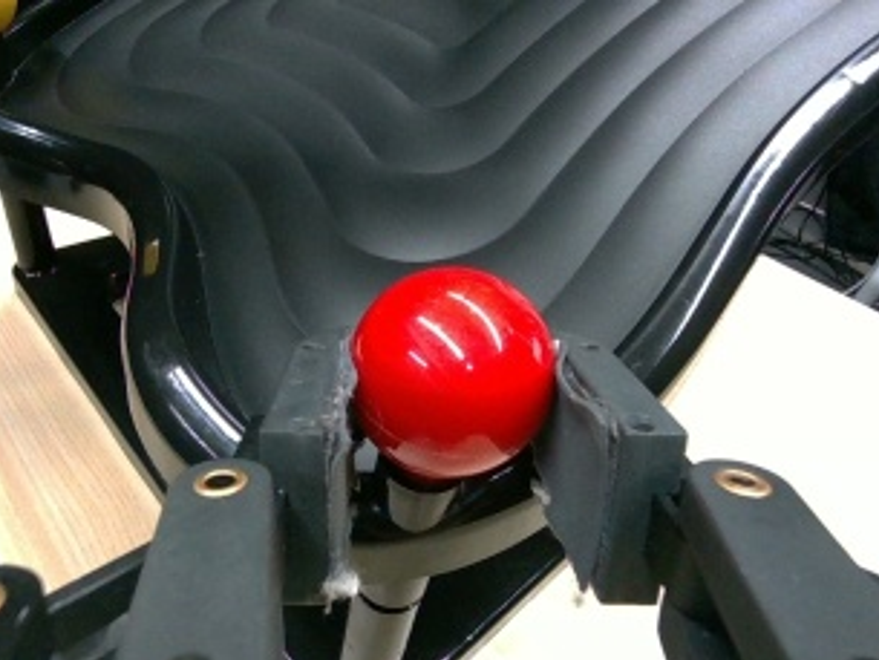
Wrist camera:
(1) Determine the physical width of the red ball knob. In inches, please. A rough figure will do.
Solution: ~1 in.
